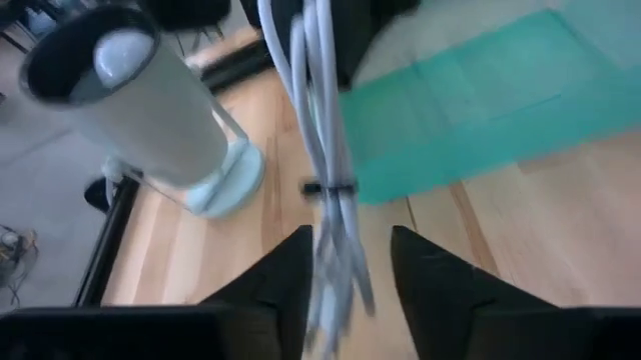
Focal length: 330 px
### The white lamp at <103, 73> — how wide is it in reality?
10.8 centimetres

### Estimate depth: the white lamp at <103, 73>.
28.0 centimetres

